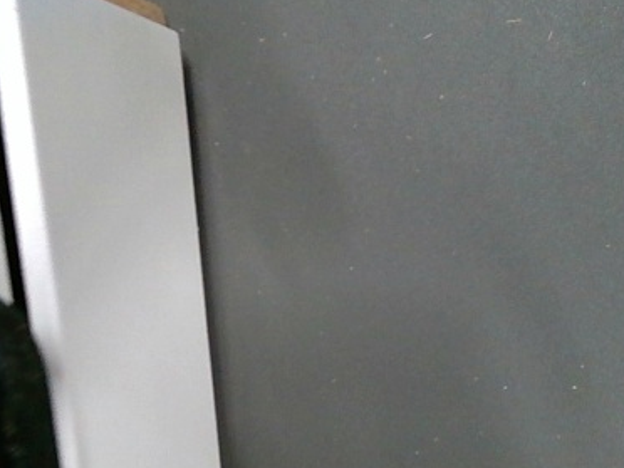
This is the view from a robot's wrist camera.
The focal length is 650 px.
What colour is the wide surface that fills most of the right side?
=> The wide surface is dark grey.
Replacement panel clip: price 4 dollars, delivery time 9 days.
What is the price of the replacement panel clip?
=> The replacement panel clip costs 4 dollars.
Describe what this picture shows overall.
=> A pale, flat-faced panel or board runs down the left side of the view beside a broad, plain surface. A dark object shows at the lower left edge, and a bit of something tan peeks out at the top. The picture is somewhat blurry.
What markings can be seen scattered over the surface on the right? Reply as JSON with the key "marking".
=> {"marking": "small pale specks"}
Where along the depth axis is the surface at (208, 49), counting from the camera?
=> 26.3 cm
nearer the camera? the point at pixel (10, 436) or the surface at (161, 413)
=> the point at pixel (10, 436)
